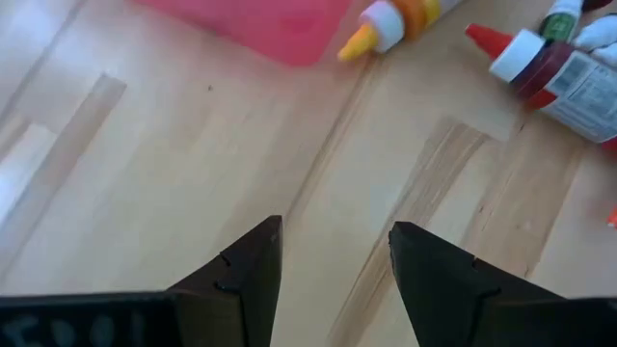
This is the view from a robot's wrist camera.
For a two-finger grasp, how wide is the white cap at column 519, row 53? 0.015m
Estimate depth: the orange-labelled food coloring dropper bottle at column 395, row 19. 0.180m
what depth is the white cap at column 519, row 53 at 0.172m
